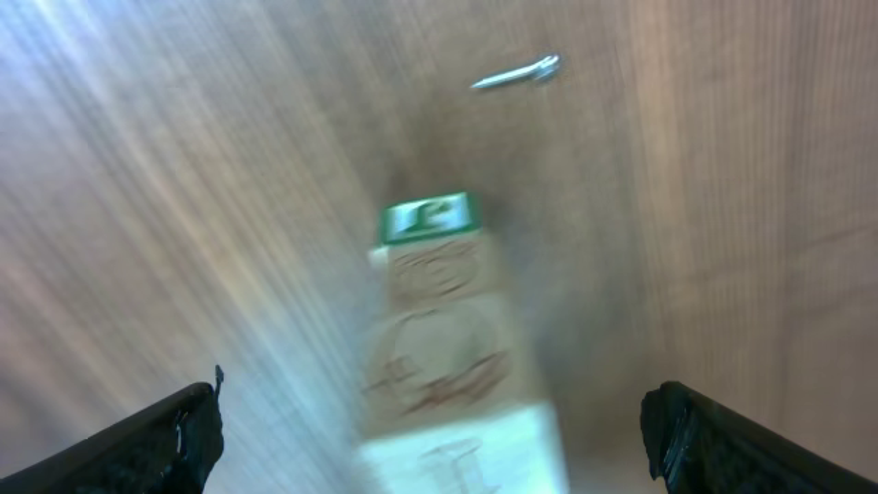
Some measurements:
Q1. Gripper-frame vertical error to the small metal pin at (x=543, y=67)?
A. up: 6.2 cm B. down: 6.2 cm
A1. A. up: 6.2 cm

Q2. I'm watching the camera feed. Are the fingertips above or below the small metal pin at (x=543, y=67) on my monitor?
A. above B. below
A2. B. below

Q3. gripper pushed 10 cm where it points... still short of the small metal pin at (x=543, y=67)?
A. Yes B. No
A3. B. No

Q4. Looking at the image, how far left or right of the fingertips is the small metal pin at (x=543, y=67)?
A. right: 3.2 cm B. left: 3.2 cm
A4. A. right: 3.2 cm

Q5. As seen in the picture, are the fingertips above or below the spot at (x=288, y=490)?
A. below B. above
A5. B. above

